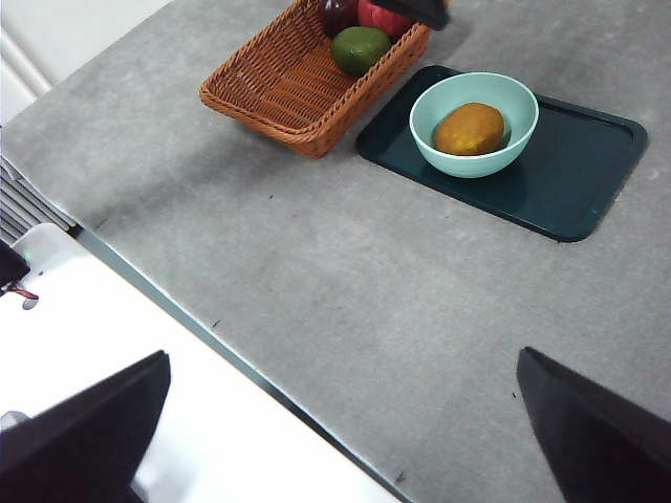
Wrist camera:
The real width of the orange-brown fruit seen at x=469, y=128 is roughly 6.5cm.
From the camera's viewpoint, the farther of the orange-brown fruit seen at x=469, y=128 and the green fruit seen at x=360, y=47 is the green fruit.
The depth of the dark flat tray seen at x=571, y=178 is 45.9cm.
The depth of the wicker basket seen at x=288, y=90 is 61.2cm.
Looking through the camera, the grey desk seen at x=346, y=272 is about 45.6cm away.
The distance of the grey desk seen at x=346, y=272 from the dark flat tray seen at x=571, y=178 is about 23.6cm.
